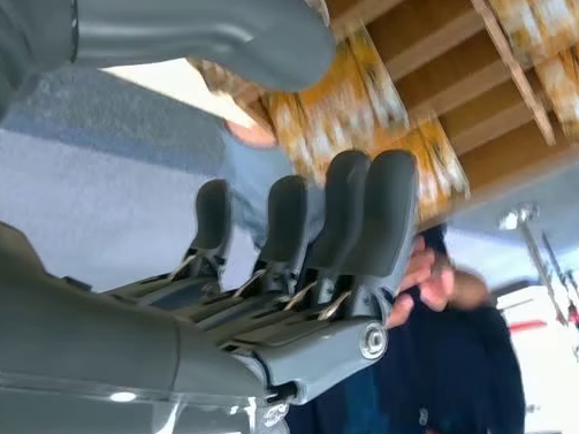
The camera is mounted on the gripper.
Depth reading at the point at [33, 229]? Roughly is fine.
178 centimeters
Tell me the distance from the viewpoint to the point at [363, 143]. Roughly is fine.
20 centimeters
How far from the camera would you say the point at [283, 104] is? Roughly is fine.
21 centimeters
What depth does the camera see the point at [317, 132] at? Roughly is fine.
21 centimeters
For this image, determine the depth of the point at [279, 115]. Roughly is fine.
21 centimeters
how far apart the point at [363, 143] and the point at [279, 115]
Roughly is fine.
4 centimeters
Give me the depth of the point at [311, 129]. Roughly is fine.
21 centimeters
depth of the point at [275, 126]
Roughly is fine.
21 centimeters
